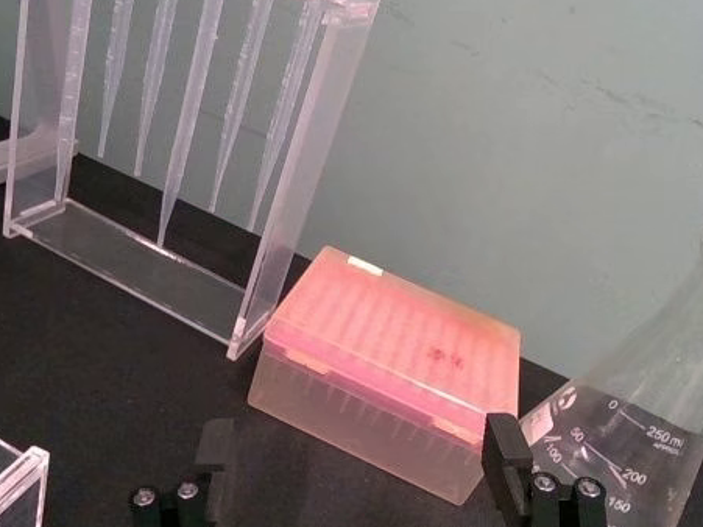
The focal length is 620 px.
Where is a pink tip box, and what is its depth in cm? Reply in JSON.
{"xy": [393, 371], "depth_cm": 26.2}
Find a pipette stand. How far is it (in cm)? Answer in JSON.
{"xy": [175, 284], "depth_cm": 34.9}
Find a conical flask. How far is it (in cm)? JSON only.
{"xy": [628, 424], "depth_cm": 24.6}
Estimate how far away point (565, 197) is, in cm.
62.9
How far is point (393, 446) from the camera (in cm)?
27.5
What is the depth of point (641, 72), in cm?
56.0
